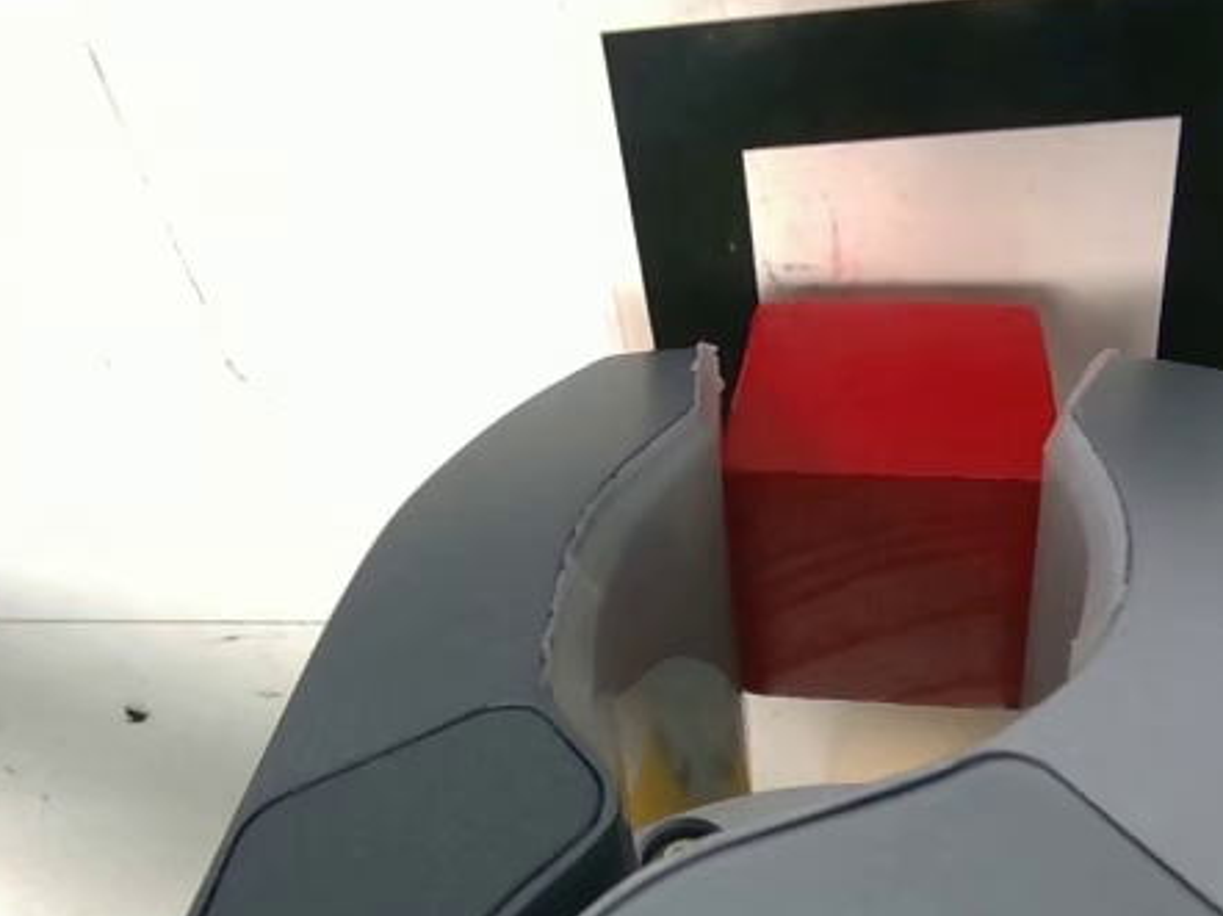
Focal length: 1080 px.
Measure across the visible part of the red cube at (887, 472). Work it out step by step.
Physical span: about 5.5 cm
Edges: (874, 702), (898, 299)
Apparent span = sqrt((898 - 874)^2 + (702 - 299)^2) = 404 px
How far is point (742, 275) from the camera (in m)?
0.17
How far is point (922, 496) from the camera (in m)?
0.12
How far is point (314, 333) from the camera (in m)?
0.19
